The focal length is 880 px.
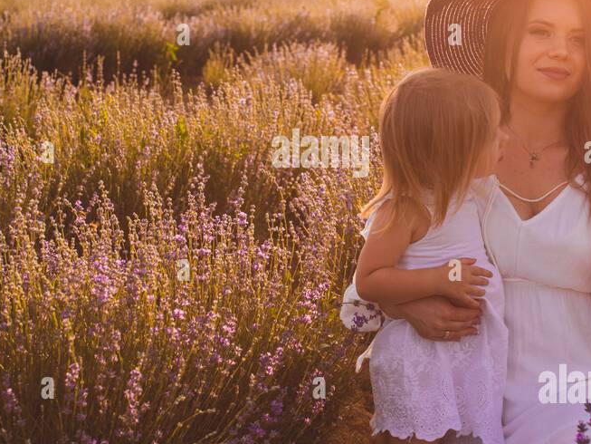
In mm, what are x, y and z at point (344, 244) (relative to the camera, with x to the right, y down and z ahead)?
(180, 80, 3205)

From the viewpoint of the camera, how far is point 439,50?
277 centimetres

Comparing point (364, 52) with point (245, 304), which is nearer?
point (245, 304)

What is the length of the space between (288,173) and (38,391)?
7.43ft

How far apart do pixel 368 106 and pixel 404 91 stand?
2.62 m

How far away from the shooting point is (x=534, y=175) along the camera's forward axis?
2527 mm

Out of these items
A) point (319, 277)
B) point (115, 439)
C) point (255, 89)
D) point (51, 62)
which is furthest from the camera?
point (51, 62)

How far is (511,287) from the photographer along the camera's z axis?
2.44 meters

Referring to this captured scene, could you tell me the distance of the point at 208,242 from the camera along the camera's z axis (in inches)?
117

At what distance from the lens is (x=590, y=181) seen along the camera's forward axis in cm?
243

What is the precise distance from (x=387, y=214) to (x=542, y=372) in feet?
1.98

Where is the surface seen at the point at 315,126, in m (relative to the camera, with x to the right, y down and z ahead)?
(0.11, -0.50, 4.58)

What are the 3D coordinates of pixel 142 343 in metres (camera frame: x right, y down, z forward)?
(-0.41, 0.32, 2.36)

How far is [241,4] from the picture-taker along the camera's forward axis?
37.6 feet

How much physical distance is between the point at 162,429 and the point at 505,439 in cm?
89

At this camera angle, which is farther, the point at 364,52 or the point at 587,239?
the point at 364,52

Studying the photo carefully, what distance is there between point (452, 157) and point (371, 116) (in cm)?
254

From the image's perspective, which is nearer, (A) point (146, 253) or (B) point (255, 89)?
(A) point (146, 253)

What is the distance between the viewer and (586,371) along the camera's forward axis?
7.76ft

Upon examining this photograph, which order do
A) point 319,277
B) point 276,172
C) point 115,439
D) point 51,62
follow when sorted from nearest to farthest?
point 115,439
point 319,277
point 276,172
point 51,62

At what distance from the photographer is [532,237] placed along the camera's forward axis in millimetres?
2395

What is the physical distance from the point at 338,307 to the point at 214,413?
0.66 meters

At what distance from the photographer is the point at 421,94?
2.25 meters
